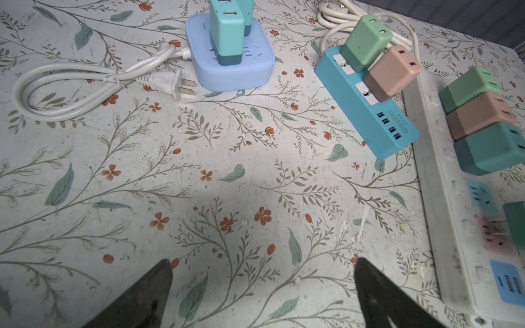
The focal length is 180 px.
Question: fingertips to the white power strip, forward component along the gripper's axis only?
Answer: ~101 millimeters

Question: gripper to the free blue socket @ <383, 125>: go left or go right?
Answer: right

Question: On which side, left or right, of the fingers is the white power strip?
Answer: right

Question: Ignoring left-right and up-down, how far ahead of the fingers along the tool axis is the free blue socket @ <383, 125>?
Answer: ~156 millimeters

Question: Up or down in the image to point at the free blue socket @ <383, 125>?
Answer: up

